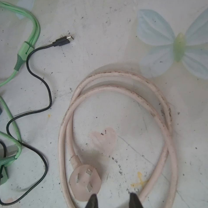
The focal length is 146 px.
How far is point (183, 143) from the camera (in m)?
0.164
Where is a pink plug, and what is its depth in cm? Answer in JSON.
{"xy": [85, 181], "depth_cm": 16.1}
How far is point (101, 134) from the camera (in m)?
0.187
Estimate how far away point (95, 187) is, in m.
0.163
